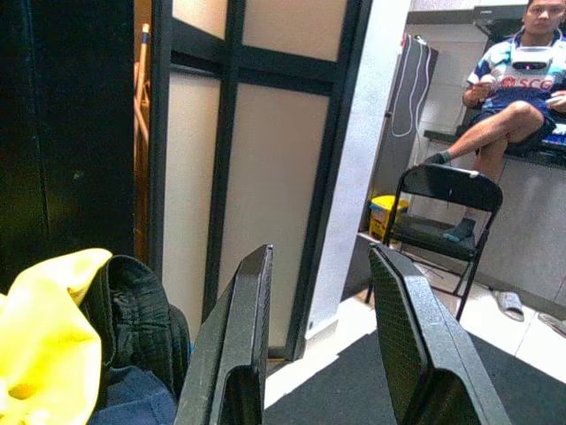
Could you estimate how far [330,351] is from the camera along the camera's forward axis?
1.264 meters

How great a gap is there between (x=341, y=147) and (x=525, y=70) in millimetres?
1104

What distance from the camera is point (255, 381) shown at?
0.068m

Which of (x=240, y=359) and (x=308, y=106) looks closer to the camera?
(x=240, y=359)

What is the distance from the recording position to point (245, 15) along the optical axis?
2.713 feet

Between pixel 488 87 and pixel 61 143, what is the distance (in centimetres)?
179.7

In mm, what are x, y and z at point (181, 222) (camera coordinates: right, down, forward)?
(-263, 40, 907)

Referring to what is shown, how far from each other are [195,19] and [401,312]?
82.5cm

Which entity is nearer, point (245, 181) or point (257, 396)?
point (257, 396)

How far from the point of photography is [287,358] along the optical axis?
4.001ft

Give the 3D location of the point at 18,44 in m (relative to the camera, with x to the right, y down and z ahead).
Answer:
(-0.220, -0.134, 0.293)

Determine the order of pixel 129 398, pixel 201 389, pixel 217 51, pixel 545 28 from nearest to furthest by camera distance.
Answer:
pixel 201 389
pixel 129 398
pixel 217 51
pixel 545 28

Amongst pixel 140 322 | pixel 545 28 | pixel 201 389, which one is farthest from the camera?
pixel 545 28

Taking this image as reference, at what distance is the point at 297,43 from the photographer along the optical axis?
2.890ft

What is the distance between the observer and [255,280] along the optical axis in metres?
0.086

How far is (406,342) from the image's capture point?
0.076 m

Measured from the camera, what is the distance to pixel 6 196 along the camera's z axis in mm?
318

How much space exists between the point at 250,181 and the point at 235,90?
23.6 centimetres

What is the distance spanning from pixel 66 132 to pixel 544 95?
1.790 metres

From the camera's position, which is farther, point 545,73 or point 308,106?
point 545,73

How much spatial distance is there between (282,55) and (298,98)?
0.114 meters

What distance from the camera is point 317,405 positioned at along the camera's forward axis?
3.456 ft

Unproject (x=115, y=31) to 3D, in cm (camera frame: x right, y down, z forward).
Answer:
(-16.3, -16.8, 33.9)
